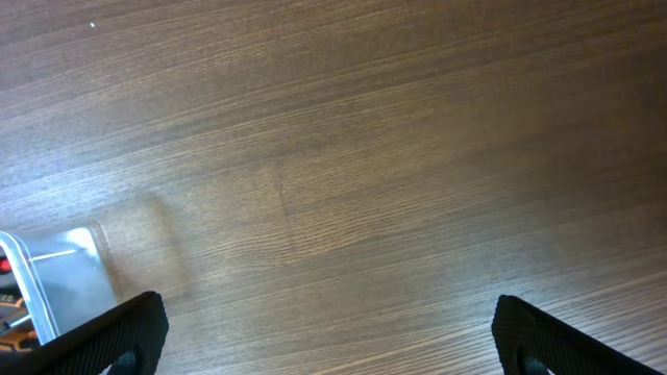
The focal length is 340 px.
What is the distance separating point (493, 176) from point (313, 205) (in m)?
0.18

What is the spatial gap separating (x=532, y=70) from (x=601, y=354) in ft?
1.13

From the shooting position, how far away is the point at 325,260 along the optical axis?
0.34 m

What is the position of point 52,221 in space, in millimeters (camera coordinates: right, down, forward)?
(-280, 35, 337)

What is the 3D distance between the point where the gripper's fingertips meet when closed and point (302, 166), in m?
0.25

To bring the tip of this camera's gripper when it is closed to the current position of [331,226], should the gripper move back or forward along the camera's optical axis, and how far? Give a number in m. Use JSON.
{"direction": "forward", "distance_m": 0.246}

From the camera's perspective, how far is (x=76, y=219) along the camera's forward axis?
0.34m

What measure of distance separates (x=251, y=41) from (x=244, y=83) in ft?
0.14

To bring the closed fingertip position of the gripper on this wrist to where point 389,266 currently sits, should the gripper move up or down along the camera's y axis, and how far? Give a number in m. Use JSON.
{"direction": "down", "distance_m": 0.046}

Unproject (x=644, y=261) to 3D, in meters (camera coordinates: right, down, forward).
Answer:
(0.325, 0.078, 0.346)

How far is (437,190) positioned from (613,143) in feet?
0.61

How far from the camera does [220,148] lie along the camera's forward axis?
33.5 centimetres

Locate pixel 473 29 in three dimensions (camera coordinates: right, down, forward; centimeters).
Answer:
(14.1, -15.5, 33.1)

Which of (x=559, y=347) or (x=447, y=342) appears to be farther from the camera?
(x=447, y=342)

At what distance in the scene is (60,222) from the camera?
337 millimetres

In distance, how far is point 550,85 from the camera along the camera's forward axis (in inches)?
13.18

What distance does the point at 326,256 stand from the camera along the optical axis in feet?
1.12

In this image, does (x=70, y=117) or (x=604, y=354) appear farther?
(x=70, y=117)

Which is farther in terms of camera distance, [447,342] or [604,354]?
[447,342]

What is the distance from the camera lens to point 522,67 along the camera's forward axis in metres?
0.33

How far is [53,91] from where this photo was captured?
32.9 cm

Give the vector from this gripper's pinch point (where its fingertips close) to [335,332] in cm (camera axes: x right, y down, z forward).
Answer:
(0.5, 11.6, 25.2)

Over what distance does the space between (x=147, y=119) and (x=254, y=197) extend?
0.429ft

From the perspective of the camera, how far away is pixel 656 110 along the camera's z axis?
1.107ft

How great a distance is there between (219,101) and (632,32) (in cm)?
41.4
